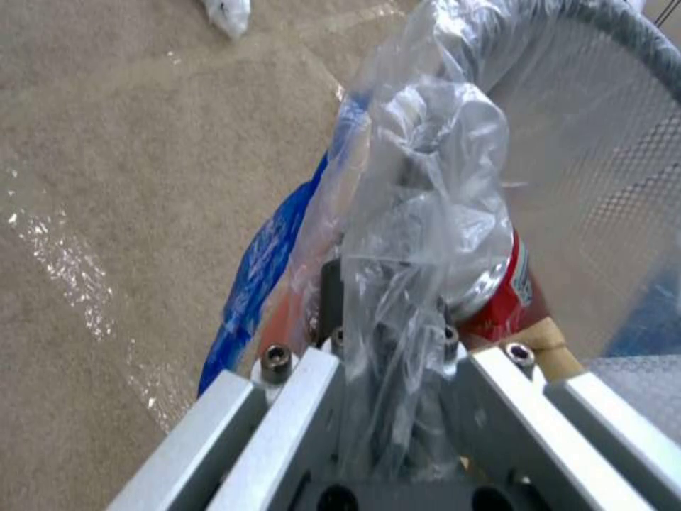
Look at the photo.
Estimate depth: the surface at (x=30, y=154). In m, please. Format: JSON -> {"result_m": 0.376}
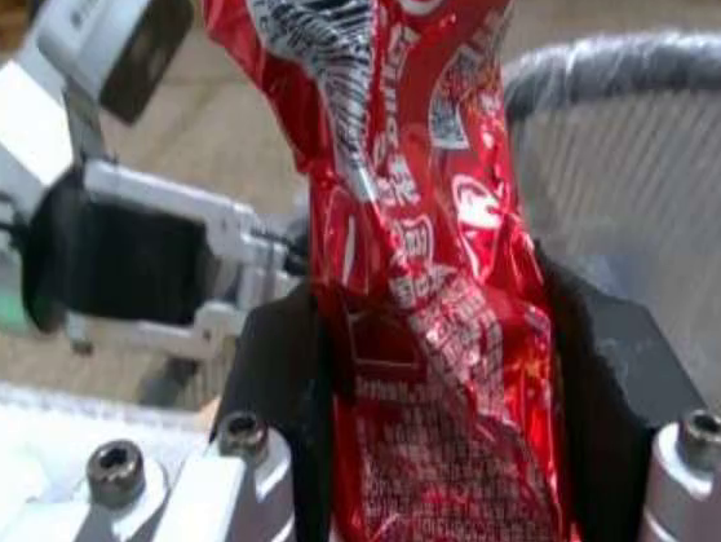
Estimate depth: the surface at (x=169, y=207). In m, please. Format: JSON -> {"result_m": 0.181}
